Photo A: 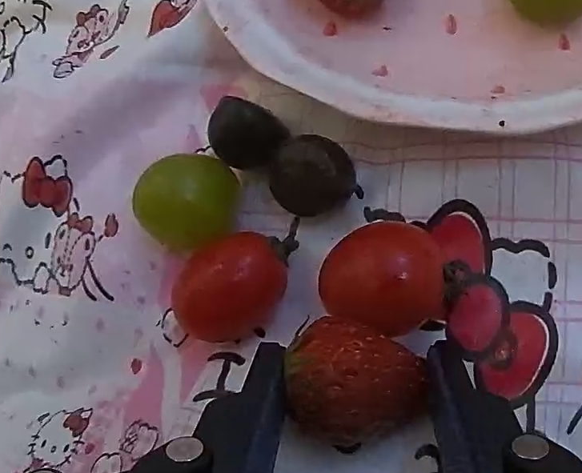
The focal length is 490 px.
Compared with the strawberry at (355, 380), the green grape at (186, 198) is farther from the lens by 4.0 centimetres.
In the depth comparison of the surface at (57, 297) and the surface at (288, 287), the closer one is the surface at (288, 287).
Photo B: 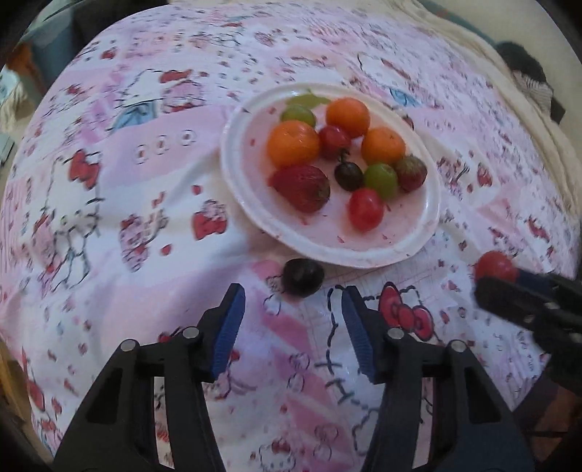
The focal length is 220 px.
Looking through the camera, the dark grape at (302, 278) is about 13.2 centimetres away.
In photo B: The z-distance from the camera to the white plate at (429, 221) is 16.3 centimetres.
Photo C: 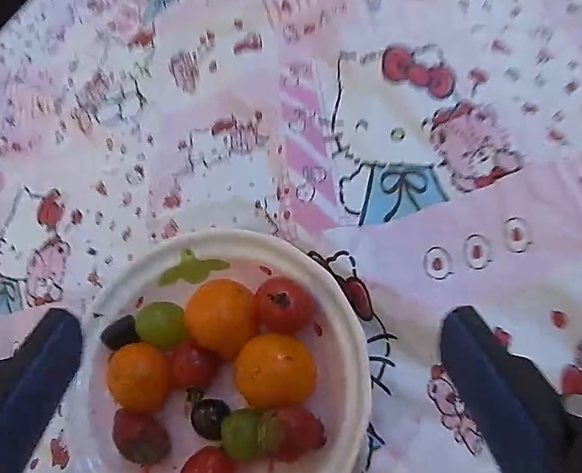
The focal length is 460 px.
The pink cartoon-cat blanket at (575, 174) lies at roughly 20.9 centimetres from the camera.
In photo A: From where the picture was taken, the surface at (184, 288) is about 14.0 centimetres away.
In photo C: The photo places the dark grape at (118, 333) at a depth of 27.9 centimetres.
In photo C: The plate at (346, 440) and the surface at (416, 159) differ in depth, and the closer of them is the plate at (346, 440).
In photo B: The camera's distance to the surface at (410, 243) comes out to 15.2 centimetres.
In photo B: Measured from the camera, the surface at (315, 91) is 20.5 centimetres away.
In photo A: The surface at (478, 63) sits 14.5 centimetres from the camera.
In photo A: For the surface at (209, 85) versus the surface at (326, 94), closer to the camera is the surface at (326, 94).
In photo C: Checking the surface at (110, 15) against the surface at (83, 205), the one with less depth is the surface at (83, 205).
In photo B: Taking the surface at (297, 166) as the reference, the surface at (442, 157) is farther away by 5.2 centimetres.
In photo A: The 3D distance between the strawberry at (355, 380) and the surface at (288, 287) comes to 4.7 centimetres.
